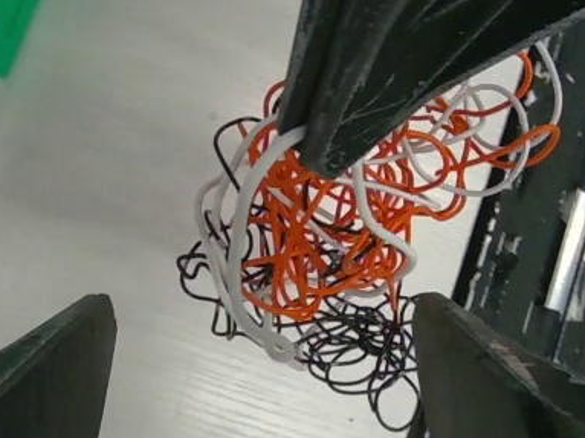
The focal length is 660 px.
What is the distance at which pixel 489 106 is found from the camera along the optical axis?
0.361m

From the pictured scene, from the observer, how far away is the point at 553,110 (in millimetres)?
370

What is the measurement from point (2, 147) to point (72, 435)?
0.211m

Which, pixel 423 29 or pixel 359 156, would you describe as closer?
pixel 423 29

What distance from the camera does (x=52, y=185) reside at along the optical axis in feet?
0.972

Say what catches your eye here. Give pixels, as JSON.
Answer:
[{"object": "cables", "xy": [330, 243]}]

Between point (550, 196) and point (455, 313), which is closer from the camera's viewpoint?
point (455, 313)

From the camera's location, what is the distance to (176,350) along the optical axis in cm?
31.2

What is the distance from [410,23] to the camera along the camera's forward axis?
113 millimetres

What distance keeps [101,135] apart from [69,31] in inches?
1.95

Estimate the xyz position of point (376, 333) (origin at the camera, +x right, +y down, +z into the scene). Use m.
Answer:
(0.043, 0.059, 0.341)

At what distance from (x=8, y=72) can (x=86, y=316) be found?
208mm

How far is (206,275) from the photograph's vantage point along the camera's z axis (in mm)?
316

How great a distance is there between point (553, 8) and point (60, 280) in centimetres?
24.0

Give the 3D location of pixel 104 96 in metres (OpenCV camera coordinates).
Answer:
(-0.087, -0.057, 0.303)

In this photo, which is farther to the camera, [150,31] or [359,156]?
[150,31]

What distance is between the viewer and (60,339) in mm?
110

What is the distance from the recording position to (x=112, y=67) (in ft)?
0.999
